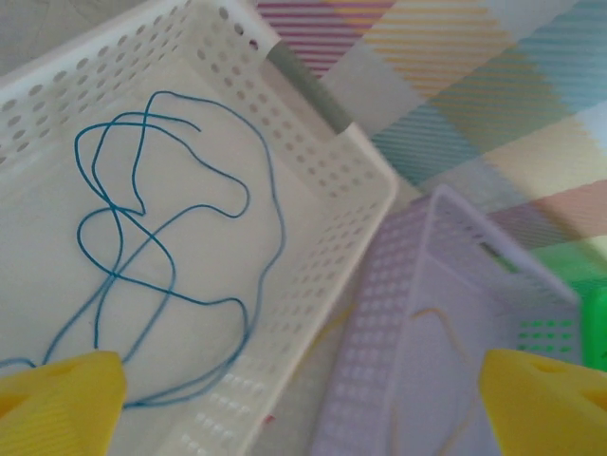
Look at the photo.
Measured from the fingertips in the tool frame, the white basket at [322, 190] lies 2 cm to the right, 5 cm down and 26 cm forward.
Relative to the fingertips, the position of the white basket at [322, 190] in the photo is higher.
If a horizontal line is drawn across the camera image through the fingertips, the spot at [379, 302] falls above it.
